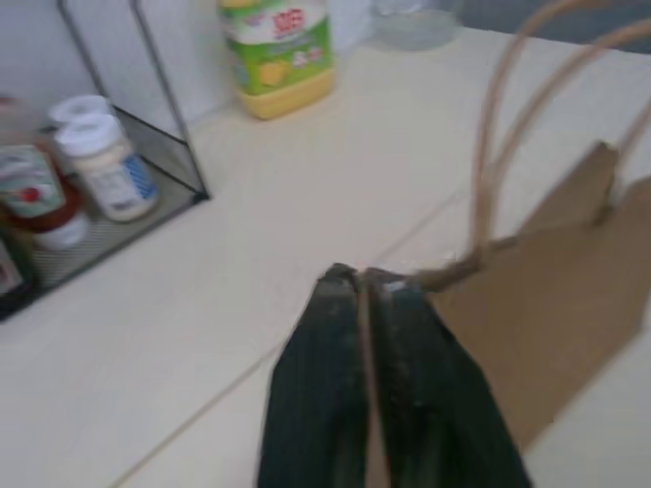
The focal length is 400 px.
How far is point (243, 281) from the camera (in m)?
0.351
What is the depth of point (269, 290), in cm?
34.0
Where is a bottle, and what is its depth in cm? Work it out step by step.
Pixel: (281, 58)
Edges: (229, 61), (331, 48)
Apparent span = √((331 − 229)² + (61 − 48)²) = 103 px
Actual span ≈ 13.9 cm
Depth = focal length × actual span ÷ apparent span = 400 × 13.9 ÷ 103 = 54.0 cm
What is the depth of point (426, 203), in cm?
39.4
